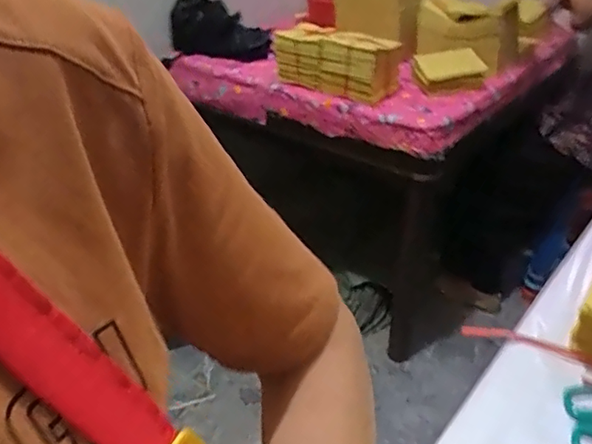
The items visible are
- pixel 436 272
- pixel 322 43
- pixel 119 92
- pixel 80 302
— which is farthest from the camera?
pixel 436 272

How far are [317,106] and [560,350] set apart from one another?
41.83 inches

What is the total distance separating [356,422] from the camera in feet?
1.046

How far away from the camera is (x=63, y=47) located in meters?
0.190

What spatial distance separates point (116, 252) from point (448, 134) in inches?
49.71

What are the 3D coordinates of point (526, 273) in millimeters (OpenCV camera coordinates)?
(805, 182, 1926)

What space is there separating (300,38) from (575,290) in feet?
3.182

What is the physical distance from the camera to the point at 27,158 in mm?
182

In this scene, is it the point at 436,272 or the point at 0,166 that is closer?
the point at 0,166

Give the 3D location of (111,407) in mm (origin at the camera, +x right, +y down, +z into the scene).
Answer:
(-62, 62, 185)

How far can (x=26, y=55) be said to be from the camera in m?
0.184

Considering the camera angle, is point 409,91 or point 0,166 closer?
point 0,166

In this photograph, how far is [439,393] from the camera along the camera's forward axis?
1.665 m

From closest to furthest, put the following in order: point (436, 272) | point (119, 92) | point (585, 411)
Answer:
1. point (119, 92)
2. point (585, 411)
3. point (436, 272)

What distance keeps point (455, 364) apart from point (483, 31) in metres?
1.014

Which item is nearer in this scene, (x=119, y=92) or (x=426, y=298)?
(x=119, y=92)

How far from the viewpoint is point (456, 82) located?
1537 mm

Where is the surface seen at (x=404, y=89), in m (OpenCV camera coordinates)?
(0.301, -0.367, 1.528)

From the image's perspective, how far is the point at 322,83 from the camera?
1.483 metres

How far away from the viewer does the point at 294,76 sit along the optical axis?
1.558m

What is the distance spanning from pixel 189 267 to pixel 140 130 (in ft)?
0.220

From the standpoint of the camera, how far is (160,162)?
0.225m
